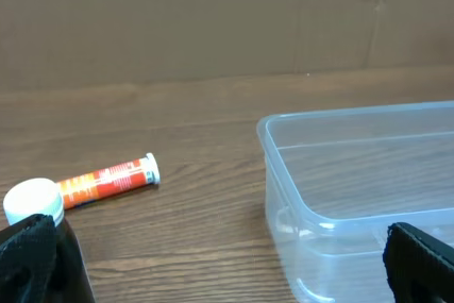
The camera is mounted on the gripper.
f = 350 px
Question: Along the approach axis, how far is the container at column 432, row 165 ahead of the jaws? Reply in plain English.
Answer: Looks like 22.7 centimeters.

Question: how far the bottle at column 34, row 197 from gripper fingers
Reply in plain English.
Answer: approx 14.7 centimeters

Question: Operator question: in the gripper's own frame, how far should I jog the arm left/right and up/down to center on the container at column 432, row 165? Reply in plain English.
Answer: The gripper should go 22.2 centimeters to the right and 13.4 centimeters down.

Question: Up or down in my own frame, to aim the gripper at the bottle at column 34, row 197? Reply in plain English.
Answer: In the end effector's frame, the vertical direction toward the bottle at column 34, row 197 is down.

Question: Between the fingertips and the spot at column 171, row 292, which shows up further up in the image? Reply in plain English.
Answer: The fingertips are further up in the image.

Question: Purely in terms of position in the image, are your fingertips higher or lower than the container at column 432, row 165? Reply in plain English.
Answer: In the image, the fingertips appear lower than the container at column 432, row 165.

